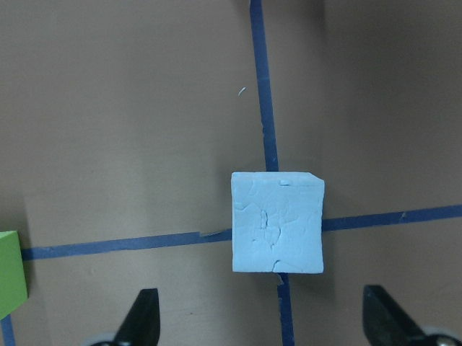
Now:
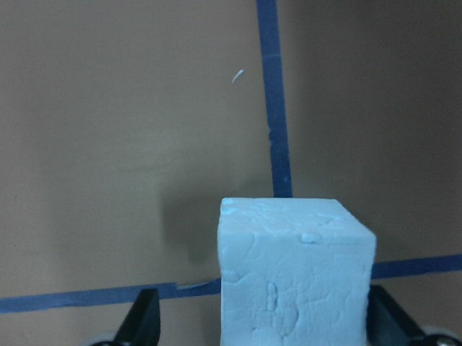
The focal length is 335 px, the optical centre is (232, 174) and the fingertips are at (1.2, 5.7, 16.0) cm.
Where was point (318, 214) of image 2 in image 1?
[293, 176]
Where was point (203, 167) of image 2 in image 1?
[220, 151]
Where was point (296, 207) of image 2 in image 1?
[280, 174]
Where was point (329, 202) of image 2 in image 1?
[303, 172]
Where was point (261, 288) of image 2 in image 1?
[257, 214]
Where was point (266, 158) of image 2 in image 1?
[261, 145]
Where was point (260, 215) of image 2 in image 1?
[256, 175]
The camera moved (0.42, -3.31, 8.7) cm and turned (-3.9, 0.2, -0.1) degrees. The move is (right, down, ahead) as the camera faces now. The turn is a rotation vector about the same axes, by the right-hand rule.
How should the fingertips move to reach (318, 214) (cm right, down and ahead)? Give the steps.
Same point in image 1: (293, 176)
Lens distortion: small
With the camera's turn undone = (293, 176) rotated by (3.9, -0.2, 0.1) degrees = (292, 153)
Disparity in y = 153 - 214 = -61 px
Pixels from centre = 153 - 174 = -21 px
Depth = (focal length * move down - pixels from centre * move ahead) / disparity = (335 * (-3.31) - (-21) * 8.7) / (-61) = (-1108.85 - (-182.7)) / (-61) = -926.15 / (-61) = 15.2 cm
Right of the camera = (x - centre x) * depth / focal length = (318 - 232) * 15.2 / 335 = 3.9 cm
Down from the camera = (y - centre y) * depth / focal length = (214 - 174) * 15.2 / 335 = 1.8 cm
Offset = (right, down, depth) - fingertips = (3.9, 1.8, 15.2) - (1.2, 5.7, 16.0) = (2.7, -3.9, -0.8) cm
Between the fingers? no
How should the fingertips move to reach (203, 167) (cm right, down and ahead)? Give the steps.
Same point in image 1: (220, 151)
Lens distortion: small
With the camera's turn undone = (220, 151) rotated by (3.9, -0.2, 0.1) degrees = (219, 128)
Disparity in y = 128 - 167 = -39 px
Pixels from centre = 128 - 174 = -46 px
Depth = (focal length * move down - pixels from centre * move ahead) / disparity = (335 * (-3.31) - (-46) * 8.7) / (-39) = (-1108.85 - (-400.2)) / (-39) = -708.65 / (-39) = 18.2 cm
Right of the camera = (x - centre x) * depth / focal length = (203 - 232) * 18.2 / 335 = -1.6 cm
Down from the camera = (y - centre y) * depth / focal length = (167 - 174) * 18.2 / 335 = -0.4 cm
Offset = (right, down, depth) - fingertips = (-1.6, -0.4, 18.2) - (1.2, 5.7, 16.0) = (-2.8, -6.1, 2.2) cm
Between the fingers? no
